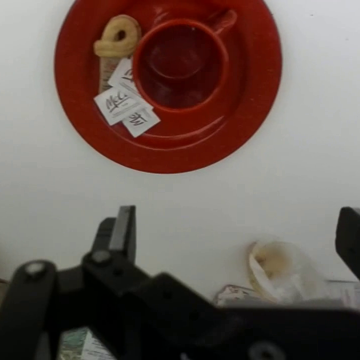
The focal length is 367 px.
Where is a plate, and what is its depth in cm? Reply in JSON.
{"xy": [165, 162], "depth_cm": 50.3}
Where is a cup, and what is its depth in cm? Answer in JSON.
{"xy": [179, 67], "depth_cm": 42.7}
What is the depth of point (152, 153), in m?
0.496
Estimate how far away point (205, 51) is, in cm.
41.5
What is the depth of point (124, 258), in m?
0.119
